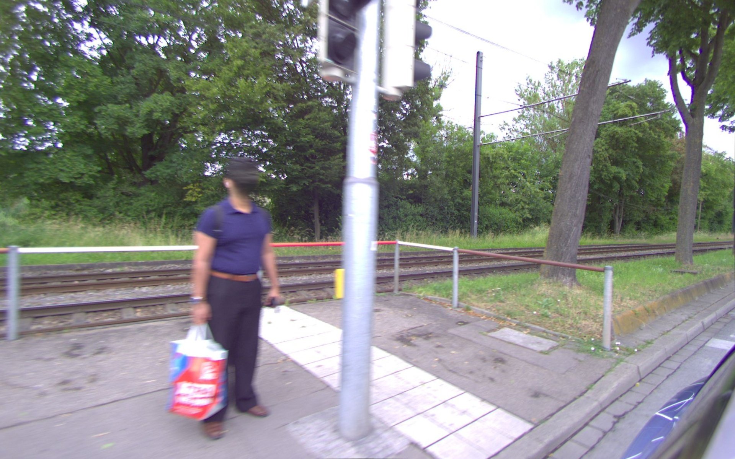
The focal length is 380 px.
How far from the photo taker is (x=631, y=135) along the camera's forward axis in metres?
31.4

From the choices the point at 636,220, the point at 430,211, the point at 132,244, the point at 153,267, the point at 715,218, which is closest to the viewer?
the point at 153,267

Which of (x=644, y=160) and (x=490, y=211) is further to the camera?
(x=644, y=160)

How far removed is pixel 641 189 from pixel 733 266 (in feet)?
114

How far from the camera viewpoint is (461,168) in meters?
24.7

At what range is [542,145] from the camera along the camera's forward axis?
126ft

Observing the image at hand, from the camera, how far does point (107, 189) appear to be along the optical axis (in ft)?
62.3

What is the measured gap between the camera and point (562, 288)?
6.11m

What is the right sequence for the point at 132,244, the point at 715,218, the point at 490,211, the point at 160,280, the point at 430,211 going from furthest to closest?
the point at 715,218 → the point at 490,211 → the point at 430,211 → the point at 132,244 → the point at 160,280

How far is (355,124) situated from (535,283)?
519 cm

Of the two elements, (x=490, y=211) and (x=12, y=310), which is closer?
(x=12, y=310)

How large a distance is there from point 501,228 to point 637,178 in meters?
15.9

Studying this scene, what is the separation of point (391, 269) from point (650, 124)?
3376 centimetres

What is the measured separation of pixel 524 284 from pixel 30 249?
6.71m

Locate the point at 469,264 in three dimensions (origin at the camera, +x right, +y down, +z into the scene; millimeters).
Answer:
(3867, 1389, 13806)

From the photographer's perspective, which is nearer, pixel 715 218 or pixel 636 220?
pixel 636 220

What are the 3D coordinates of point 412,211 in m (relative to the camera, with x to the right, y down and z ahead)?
(3.00, -0.80, 22.78)

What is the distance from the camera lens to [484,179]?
26278mm

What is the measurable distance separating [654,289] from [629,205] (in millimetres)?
36898

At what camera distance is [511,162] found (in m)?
31.0

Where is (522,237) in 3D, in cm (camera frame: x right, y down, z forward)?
(1030, 79, 2442)

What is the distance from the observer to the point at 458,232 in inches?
802

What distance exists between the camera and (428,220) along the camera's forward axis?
23553mm
